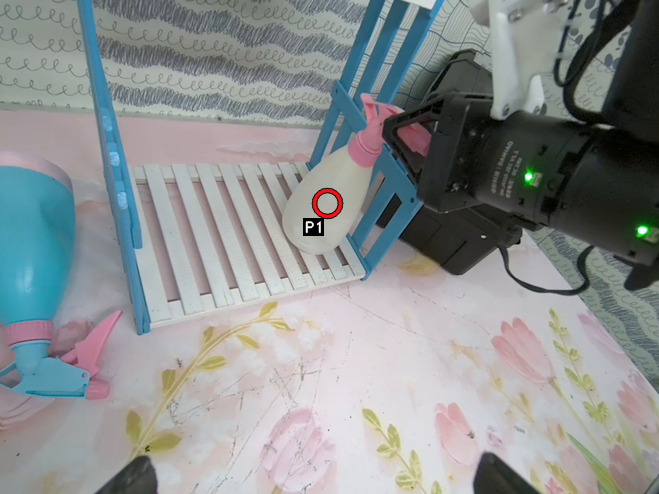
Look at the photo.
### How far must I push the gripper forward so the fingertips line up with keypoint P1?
31.0 cm

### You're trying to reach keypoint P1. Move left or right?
Right

